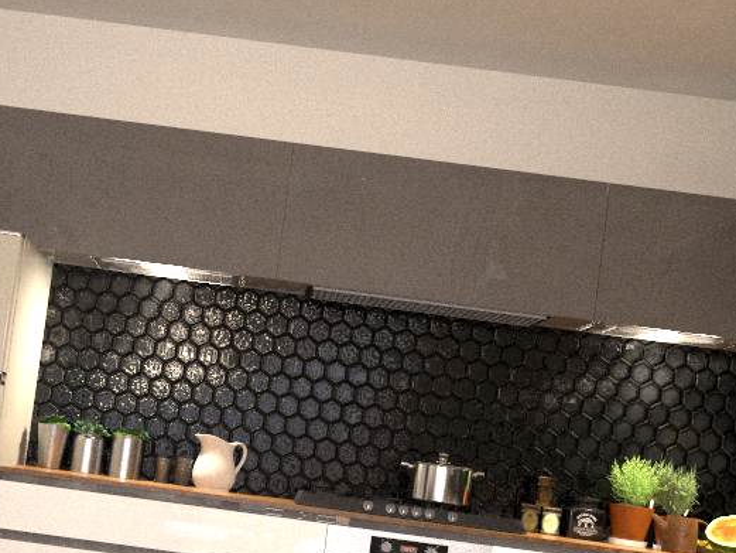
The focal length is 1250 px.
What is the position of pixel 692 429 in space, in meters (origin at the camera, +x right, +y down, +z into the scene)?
(1.30, 0.62, 5.16)

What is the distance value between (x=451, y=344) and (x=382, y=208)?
0.67m

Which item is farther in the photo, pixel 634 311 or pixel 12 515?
pixel 634 311

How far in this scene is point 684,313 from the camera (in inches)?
192

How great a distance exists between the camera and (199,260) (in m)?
4.72

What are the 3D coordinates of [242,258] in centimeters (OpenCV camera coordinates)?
(-47, -7, 474)

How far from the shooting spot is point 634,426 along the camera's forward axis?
5.14 m

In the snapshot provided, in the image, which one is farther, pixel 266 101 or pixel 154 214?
pixel 266 101

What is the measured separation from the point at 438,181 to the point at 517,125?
0.61m

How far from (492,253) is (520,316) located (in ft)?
0.86

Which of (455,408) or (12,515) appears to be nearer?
(12,515)

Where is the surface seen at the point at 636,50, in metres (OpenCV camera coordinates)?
(0.99, -0.83, 4.92)

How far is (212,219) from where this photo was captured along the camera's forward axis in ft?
15.6

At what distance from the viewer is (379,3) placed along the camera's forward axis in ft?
15.4

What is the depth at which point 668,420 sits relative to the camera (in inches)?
203

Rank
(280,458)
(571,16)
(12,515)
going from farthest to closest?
1. (280,458)
2. (571,16)
3. (12,515)

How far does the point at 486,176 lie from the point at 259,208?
868 millimetres

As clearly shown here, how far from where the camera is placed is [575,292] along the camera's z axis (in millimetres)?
4840

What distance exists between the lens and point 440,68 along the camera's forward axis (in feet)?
17.3

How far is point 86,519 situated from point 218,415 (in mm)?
845

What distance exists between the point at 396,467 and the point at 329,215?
3.45ft

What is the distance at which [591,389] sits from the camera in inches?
202

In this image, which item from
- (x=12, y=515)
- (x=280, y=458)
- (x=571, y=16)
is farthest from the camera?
(x=280, y=458)
